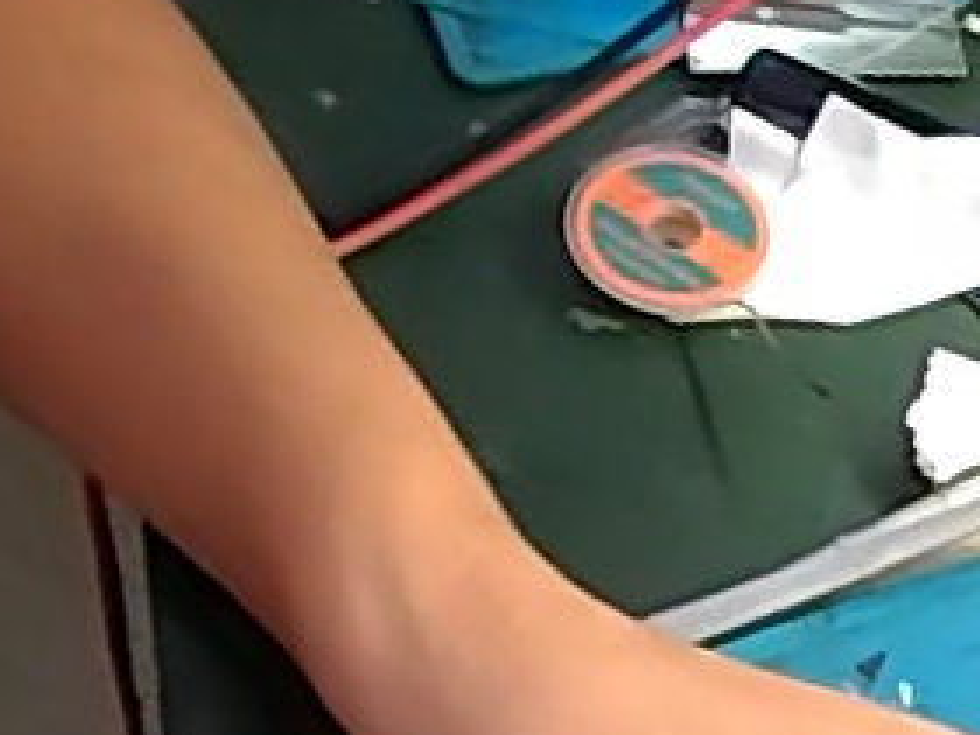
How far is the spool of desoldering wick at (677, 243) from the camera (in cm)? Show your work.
Edge pixels: (562, 232), (769, 232)
Physical span ≈ 4.5 cm
Span in the image = 769 - 562 = 207 px
Focal length ≈ 1960 px
Distance = focal length × physical span / span in the image = 1960 × 4.5 / 207 = 42.6 cm
